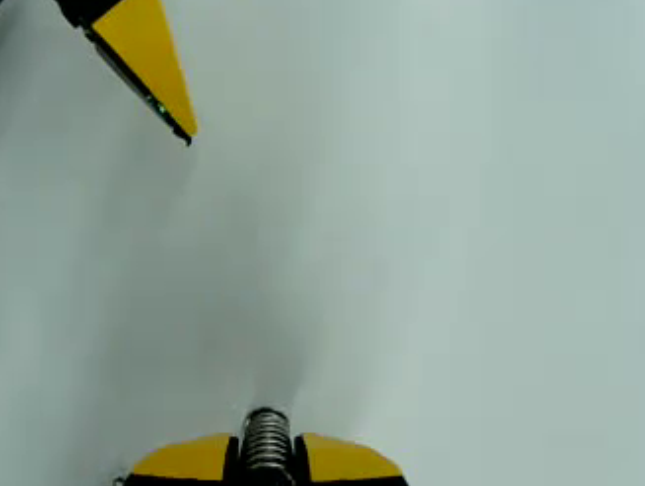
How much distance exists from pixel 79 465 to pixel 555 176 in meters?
0.27

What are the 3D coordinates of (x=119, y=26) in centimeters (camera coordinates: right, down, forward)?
(-5.6, -6.2, 9.6)

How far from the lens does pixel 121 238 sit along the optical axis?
0.16 meters

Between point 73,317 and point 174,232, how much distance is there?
0.06 metres

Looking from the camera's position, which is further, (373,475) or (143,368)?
(143,368)

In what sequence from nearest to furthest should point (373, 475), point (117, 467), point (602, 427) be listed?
point (373, 475) → point (117, 467) → point (602, 427)

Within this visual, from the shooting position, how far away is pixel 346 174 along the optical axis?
0.576ft

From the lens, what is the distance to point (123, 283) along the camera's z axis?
0.508 ft

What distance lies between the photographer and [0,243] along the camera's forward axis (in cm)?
14.9

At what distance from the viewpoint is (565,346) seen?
0.18 m

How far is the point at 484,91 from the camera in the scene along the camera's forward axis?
19.4 centimetres

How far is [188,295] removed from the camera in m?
0.16

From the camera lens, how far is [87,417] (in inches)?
5.62

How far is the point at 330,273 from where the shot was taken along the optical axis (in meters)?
0.17

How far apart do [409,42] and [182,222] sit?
143 mm

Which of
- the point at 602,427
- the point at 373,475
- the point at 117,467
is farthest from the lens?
the point at 602,427

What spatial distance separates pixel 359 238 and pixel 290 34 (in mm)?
104

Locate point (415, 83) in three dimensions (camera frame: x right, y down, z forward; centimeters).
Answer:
(4.7, -7.6, 18.9)

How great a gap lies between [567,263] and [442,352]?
0.271 feet

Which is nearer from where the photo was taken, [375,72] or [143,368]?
[143,368]

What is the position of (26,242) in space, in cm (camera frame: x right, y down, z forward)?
(-13.1, 0.0, 15.1)

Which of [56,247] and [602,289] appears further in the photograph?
[602,289]

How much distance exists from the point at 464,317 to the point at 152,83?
0.494 ft
